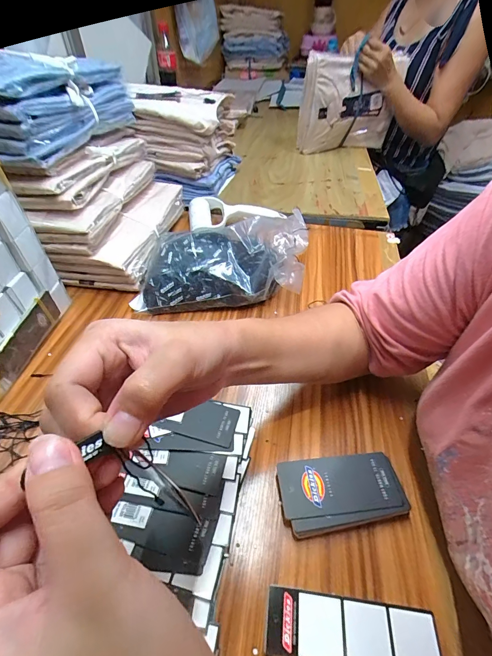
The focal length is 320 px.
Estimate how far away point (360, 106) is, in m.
0.815
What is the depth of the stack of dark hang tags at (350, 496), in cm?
30.0
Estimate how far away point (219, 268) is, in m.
0.441
